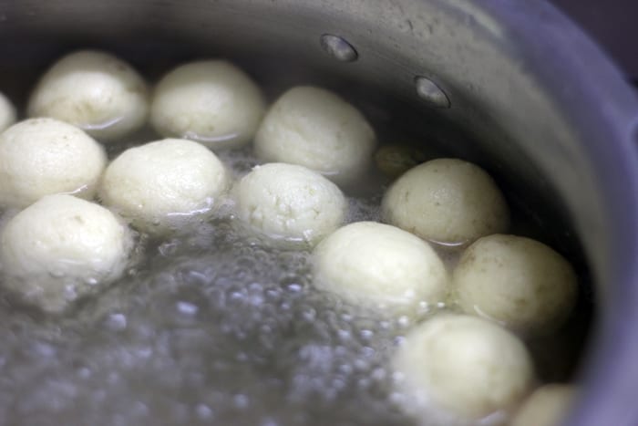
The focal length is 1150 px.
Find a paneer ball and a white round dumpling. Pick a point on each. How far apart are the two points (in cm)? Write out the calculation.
Paneer ball: at (462, 368), depth ≈ 32.9 cm
White round dumpling: at (380, 268), depth ≈ 35.6 cm
Offset in the image plane ≈ 3.5 cm
Depth offset = 35.6 - 32.9 = 2.7 cm
Total distance = √(offset in the image plane² + depth offset²) = √(3.5² + 2.7²) = 4.4 cm
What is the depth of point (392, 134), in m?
0.423
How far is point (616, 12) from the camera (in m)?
0.420
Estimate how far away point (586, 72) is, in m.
0.312
